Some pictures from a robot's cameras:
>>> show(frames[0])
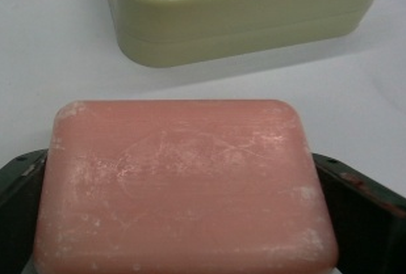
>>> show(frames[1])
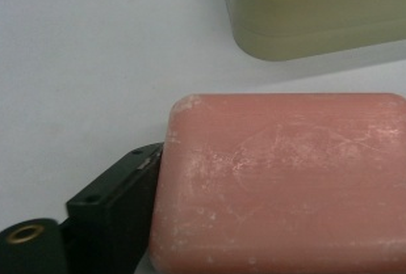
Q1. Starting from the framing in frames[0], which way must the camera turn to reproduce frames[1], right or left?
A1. left

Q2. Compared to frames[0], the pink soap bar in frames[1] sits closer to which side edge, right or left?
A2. right

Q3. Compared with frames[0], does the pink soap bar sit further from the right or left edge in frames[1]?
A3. left

